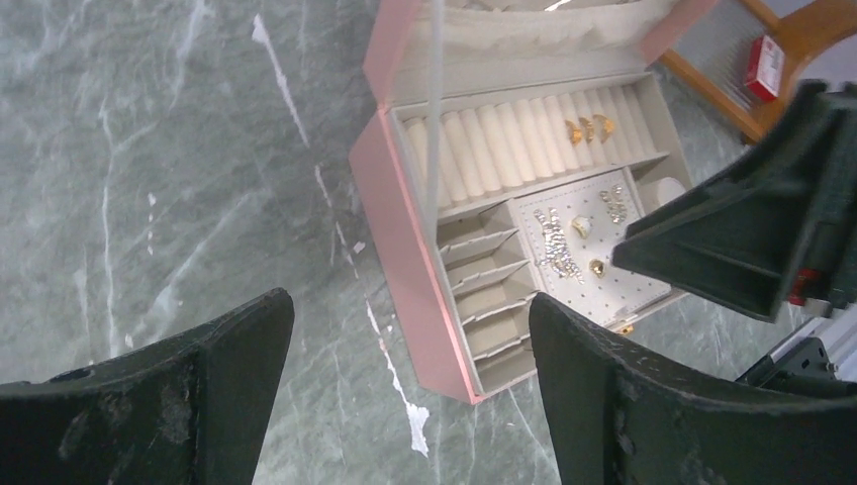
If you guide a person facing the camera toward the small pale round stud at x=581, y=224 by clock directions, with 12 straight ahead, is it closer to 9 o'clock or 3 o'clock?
9 o'clock
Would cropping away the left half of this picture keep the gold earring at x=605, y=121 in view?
yes
